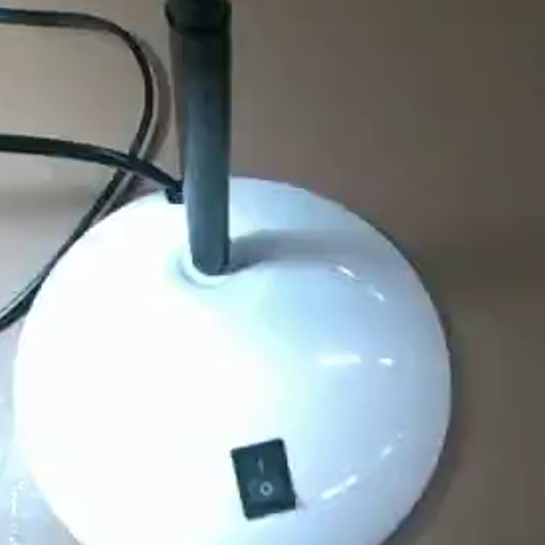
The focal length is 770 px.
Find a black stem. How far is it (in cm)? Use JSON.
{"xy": [205, 151], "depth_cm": 17.0}
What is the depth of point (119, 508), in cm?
23.4
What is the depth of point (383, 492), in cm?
23.9
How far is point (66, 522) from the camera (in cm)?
23.4
